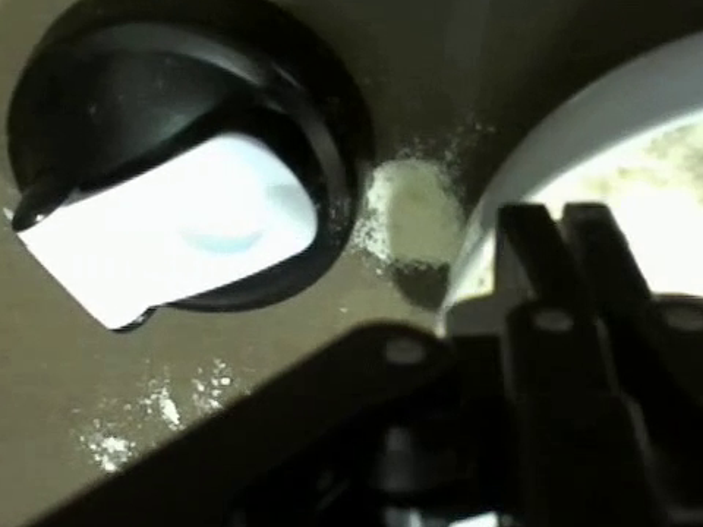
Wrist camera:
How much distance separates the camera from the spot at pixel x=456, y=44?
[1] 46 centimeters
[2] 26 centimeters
2
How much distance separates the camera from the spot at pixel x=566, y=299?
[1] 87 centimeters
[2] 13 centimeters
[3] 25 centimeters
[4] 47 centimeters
2
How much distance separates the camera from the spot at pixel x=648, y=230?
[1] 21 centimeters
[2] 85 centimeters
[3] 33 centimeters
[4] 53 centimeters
1
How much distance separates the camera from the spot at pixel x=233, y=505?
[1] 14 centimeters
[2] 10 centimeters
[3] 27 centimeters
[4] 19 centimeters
2
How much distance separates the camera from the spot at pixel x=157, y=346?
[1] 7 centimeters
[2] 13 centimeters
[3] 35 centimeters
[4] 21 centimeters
3
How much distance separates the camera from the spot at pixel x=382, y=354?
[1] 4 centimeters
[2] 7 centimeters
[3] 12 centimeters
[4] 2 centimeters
3
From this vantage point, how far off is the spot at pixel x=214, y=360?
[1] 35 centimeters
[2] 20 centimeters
1
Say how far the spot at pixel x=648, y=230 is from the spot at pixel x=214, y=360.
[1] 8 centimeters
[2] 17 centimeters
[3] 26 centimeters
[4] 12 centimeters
2
